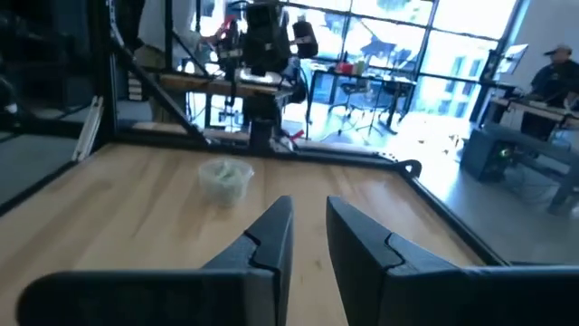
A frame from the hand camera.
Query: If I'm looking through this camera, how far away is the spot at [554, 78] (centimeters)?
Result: 293.9 centimeters
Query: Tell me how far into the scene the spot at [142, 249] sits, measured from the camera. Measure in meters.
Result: 0.389 meters
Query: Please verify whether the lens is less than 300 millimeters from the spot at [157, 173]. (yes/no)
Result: no
